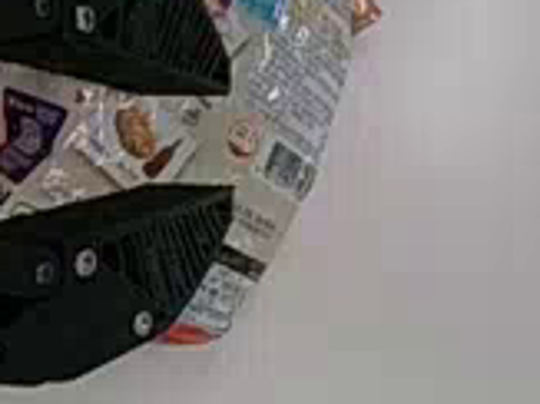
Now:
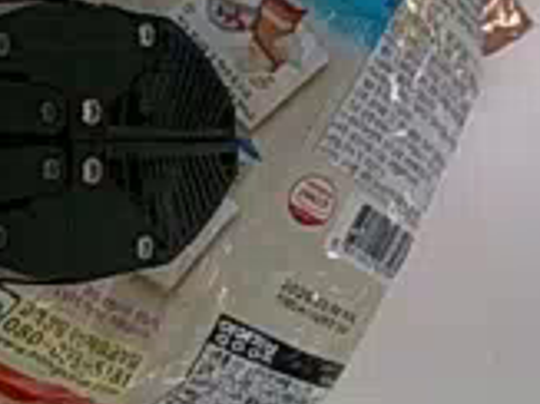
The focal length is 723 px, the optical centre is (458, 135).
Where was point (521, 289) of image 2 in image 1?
[405, 209]
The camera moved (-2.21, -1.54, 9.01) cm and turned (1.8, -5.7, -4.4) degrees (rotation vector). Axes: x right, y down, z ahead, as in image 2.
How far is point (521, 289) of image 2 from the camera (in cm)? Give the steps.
Match in image 1: (405, 209)
Lens distortion: small
Without the rotation = (405, 209) rotated by (-1.8, 5.7, 4.4) degrees = (471, 230)
Parallax in y = 230 - 289 = -59 px
Pixels from centre = 230 - 135 = 95 px
Depth = (focal length * move down - pixels from centre * move ahead) / parallax = (723 * (-1.54) - 95 * 9.01) / (-59) = (-1113.42 - 855.95) / (-59) = -1969.37 / (-59) = 33.4 cm
